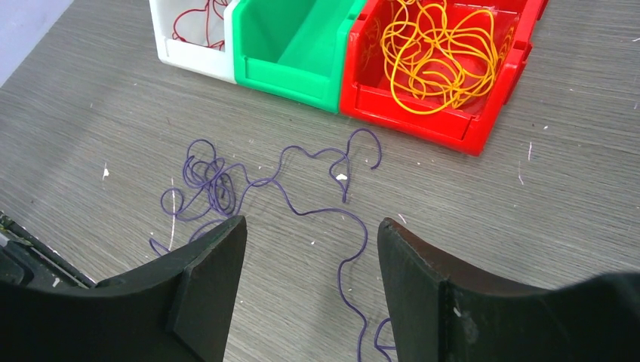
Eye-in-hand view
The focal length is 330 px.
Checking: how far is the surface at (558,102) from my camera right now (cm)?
Approximately 27 cm.
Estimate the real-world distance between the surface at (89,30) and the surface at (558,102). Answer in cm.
Approximately 63 cm.
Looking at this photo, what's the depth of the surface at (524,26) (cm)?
Approximately 21 cm.
